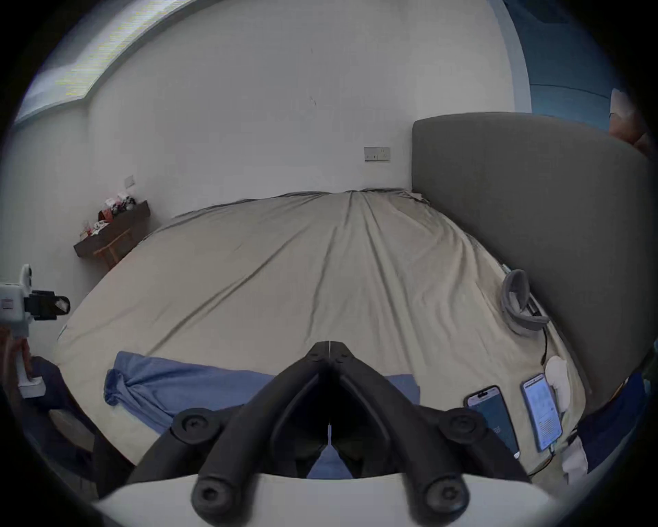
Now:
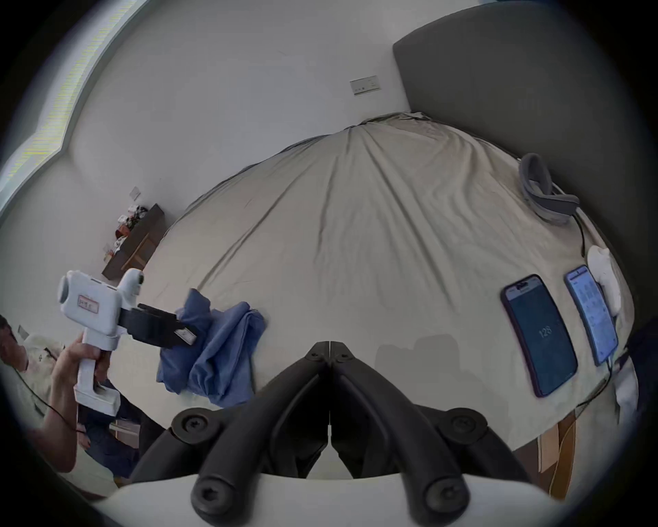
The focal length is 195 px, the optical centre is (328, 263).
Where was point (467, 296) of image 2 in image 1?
[436, 401]
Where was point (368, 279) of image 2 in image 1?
hidden
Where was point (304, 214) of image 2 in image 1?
[297, 287]
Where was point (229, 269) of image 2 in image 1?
[211, 321]
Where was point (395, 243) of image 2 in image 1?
[382, 344]
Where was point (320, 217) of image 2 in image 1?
[312, 295]
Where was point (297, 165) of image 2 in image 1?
[294, 220]
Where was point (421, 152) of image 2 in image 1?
[416, 244]
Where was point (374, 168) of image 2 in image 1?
[371, 252]
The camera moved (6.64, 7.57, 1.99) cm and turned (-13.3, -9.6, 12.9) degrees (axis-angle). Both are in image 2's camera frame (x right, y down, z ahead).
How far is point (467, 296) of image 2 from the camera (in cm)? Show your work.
Match in image 1: (436, 401)
Lens distortion: too large to triangulate
Depth ≈ 21.8 cm
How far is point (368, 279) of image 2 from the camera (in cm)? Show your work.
Match in image 1: hidden, so can't triangulate
Depth ≈ 29.7 cm
